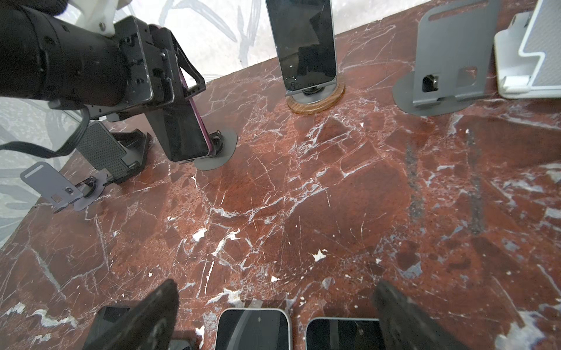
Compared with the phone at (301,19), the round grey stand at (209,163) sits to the left in the photo.
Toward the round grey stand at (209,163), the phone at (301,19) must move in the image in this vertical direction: down.
